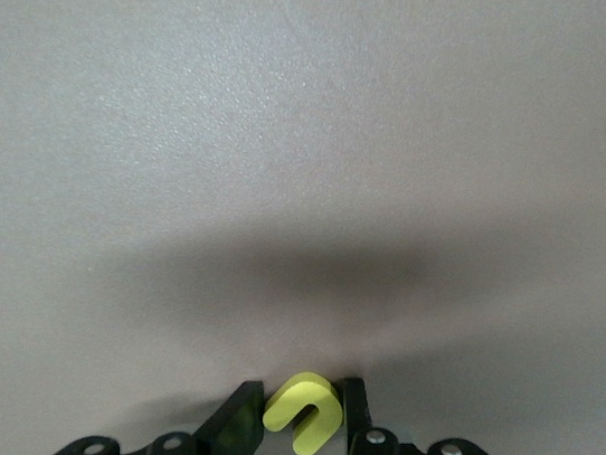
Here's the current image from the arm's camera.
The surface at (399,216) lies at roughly 0.15 m from the camera.
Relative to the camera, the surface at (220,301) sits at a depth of 0.15 m.
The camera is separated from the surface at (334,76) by 0.14 m.
